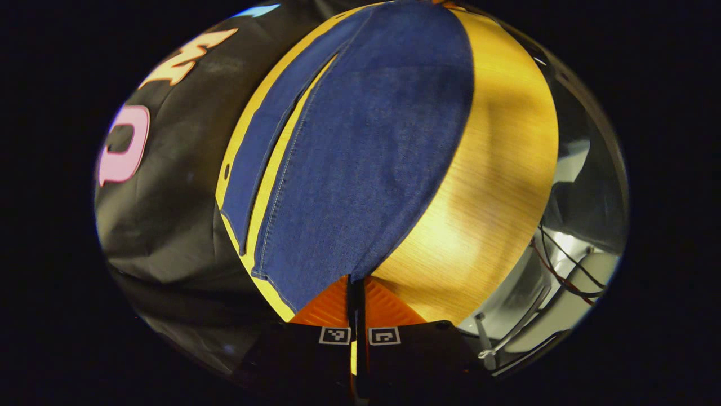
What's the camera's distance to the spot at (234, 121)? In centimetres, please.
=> 45.3 centimetres.
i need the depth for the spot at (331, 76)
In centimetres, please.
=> 17.0 centimetres.
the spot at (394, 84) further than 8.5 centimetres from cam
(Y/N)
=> Y.
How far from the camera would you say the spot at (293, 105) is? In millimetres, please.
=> 224 millimetres.
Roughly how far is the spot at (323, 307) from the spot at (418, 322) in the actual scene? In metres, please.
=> 0.054 metres.
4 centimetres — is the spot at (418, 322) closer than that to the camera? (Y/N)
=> N.
